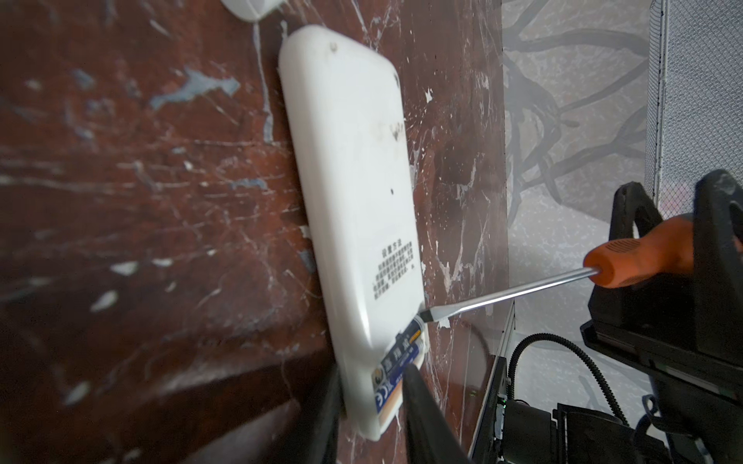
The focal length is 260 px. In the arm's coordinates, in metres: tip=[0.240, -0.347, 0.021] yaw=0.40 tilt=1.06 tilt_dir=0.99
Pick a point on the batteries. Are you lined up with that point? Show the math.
Batteries: pixel (396, 362)
Going straight down, the gripper lands at: (368, 381)
Offset right in the picture ~ 0.010 m
Offset up in the picture ~ 0.004 m
Picture right, in the arm's axes = (cos(yaw), sin(yaw)) = (cos(0.40), sin(0.40)) = (0.921, 0.389)
Picture up, in the arm's axes = (-sin(yaw), cos(yaw)) = (-0.389, 0.921)
Move = offset right * picture right + offset up * picture up = 0.010 * (0.921, 0.389) + 0.004 * (-0.389, 0.921) = (0.008, 0.008) m
Target = tip + move = (0.240, -0.347) + (0.008, 0.008) = (0.248, -0.339) m
Length of the move = sqrt(0.008**2 + 0.008**2) = 0.011 m
Lined up (within 0.02 m)? 0.011 < 0.02, so yes
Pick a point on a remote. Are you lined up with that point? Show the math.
Remote: pixel (353, 181)
Going straight down, the gripper lands at: (368, 381)
Offset right in the picture ~ -0.017 m
Offset up in the picture ~ 0.065 m
Picture right, in the arm's axes = (cos(yaw), sin(yaw)) = (cos(0.40), sin(0.40)) = (0.921, 0.389)
Picture up, in the arm's axes = (-sin(yaw), cos(yaw)) = (-0.389, 0.921)
Move = offset right * picture right + offset up * picture up = -0.017 * (0.921, 0.389) + 0.065 * (-0.389, 0.921) = (-0.041, 0.053) m
Target = tip + move = (0.240, -0.347) + (-0.041, 0.053) = (0.199, -0.294) m
Length of the move = sqrt((-0.041)**2 + 0.053**2) = 0.067 m
Lined up (within 0.02 m)? 0.067 >= 0.02, so no
